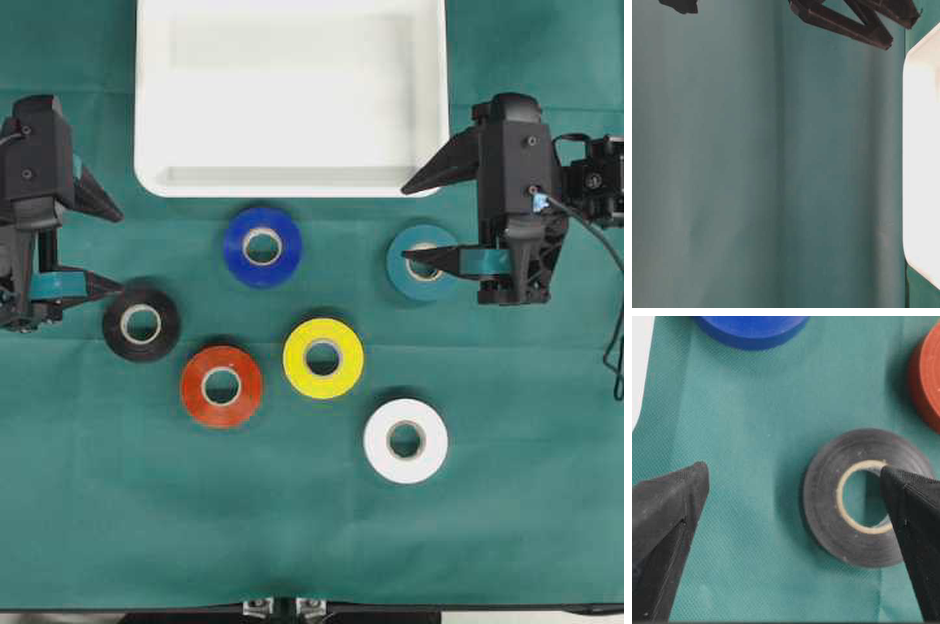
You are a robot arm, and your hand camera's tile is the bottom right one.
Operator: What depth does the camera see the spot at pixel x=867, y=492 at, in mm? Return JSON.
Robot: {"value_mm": 265}
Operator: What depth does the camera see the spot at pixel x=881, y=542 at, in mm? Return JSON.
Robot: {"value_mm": 244}
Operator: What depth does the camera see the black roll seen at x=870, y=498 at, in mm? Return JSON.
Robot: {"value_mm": 265}
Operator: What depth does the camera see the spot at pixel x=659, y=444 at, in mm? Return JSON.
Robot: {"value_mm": 252}
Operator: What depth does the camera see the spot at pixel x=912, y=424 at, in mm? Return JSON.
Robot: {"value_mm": 273}
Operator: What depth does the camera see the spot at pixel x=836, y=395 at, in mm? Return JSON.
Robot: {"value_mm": 269}
